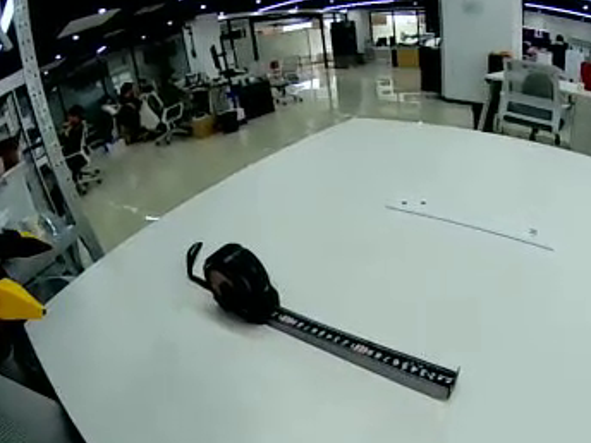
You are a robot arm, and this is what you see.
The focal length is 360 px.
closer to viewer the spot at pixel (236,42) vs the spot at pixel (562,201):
the spot at pixel (562,201)
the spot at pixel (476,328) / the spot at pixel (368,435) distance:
17.5 centimeters
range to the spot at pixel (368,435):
27.0 centimeters
